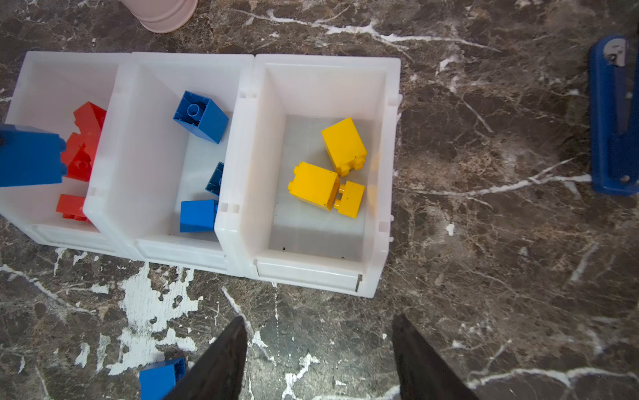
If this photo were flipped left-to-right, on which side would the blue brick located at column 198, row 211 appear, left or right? right
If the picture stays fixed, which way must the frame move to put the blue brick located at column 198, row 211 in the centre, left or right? left
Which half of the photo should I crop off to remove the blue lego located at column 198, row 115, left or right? left
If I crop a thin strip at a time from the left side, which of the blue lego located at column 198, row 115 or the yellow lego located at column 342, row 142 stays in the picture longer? the yellow lego
